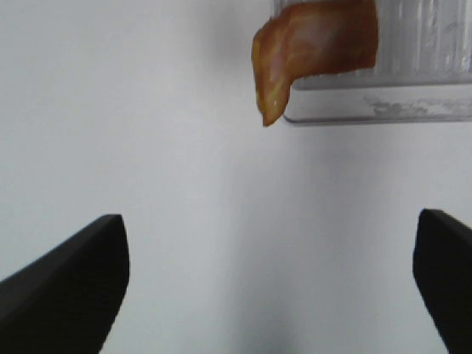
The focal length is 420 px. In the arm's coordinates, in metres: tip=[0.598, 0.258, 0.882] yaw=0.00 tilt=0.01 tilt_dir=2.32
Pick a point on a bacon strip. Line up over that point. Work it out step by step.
Bacon strip: at (324, 37)
Going straight down, the gripper lands at: (268, 98)
Gap right in the picture ≈ 0.032 m
Gap up in the picture ≈ 0.038 m
Picture right, in the arm's axes = (cos(yaw), sin(yaw)) = (cos(0.00), sin(0.00)) = (1.000, 0.000)
Picture up, in the arm's axes = (-sin(yaw), cos(yaw)) = (0.000, 1.000)
Move = gap right * picture right + gap up * picture up = 0.032 * (1.000, 0.000) + 0.038 * (0.000, 1.000) = (0.032, 0.038) m
New position = tip + move = (0.598, 0.258) + (0.032, 0.038) = (0.630, 0.296) m
Length of the move = sqrt(0.032^2 + 0.038^2) = 0.050 m
Lined up before moving (within 0.02 m)? 0.050 >= 0.02, so no
